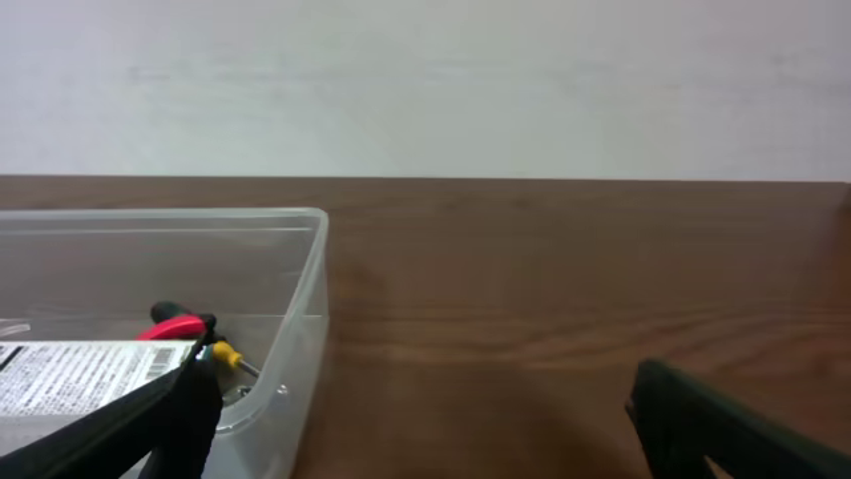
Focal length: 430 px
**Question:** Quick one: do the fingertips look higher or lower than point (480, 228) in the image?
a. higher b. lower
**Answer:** b

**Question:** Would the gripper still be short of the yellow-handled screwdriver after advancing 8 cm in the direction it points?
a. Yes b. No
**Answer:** a

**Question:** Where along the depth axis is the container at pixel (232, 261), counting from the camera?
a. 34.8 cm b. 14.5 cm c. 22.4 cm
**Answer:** a

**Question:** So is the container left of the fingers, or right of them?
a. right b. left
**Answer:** b

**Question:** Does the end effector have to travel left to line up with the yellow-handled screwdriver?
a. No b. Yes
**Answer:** b

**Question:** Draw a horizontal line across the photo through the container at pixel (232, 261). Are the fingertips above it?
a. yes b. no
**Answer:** b

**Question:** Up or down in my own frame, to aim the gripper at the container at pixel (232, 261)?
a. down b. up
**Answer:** a

